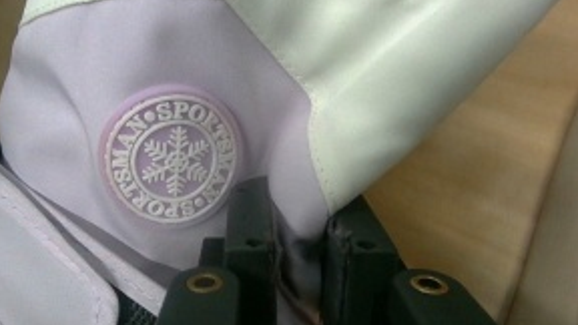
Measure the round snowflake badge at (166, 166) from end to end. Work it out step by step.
True size ≈ 2.6 cm
Endpoints: (146, 218), (195, 95)
Size in pixels = sqrt((195 - 146)^2 + (218 - 95)^2) = 132 px
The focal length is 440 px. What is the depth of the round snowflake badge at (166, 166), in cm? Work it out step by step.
Depth = focal length * true size / size in pixels = 440 * 2.6 / 132 = 8.7 cm
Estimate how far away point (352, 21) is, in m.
0.079
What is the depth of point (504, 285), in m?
0.152
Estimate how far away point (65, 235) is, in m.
0.084
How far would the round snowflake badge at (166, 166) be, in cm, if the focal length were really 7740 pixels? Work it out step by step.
Depth = focal length * true size / size in pixels = 7740 * 2.6 / 132 = 152.5 cm
